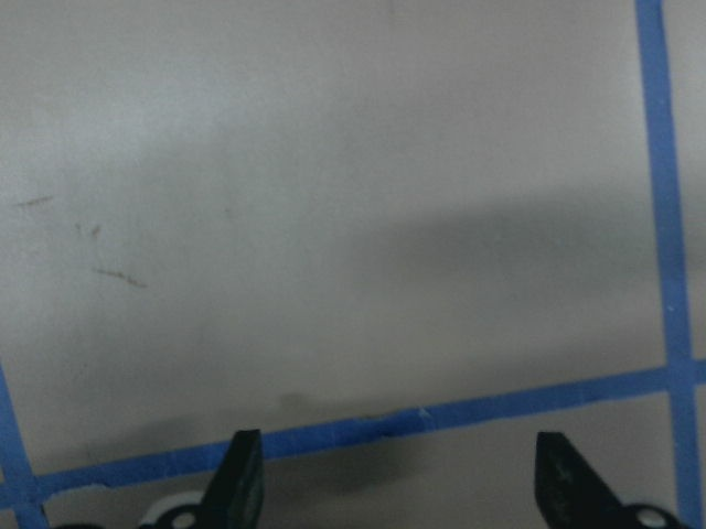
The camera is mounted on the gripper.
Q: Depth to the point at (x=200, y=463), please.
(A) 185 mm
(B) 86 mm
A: (A)
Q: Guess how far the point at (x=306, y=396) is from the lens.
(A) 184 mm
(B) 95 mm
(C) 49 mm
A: (A)
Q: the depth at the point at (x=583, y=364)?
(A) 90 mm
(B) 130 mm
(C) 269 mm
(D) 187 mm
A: (D)
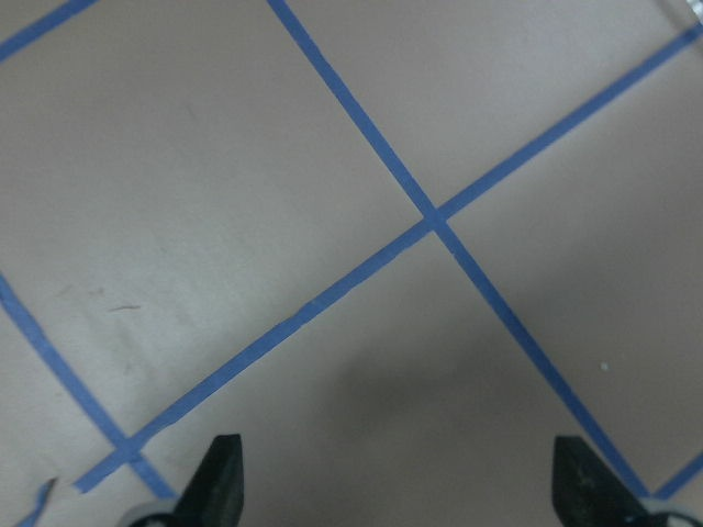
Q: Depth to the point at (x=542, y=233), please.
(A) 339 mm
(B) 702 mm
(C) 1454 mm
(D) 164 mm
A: (A)
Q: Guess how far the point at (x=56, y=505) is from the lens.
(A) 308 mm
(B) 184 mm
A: (A)
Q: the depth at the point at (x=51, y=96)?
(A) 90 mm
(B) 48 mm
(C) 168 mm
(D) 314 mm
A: (D)
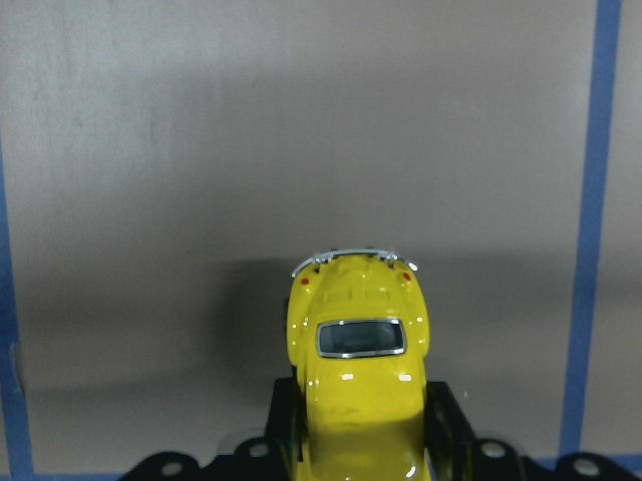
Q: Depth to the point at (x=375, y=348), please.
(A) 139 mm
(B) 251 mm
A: (A)
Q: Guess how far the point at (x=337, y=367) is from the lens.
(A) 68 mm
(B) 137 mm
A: (B)
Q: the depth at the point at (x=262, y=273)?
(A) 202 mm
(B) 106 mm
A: (A)
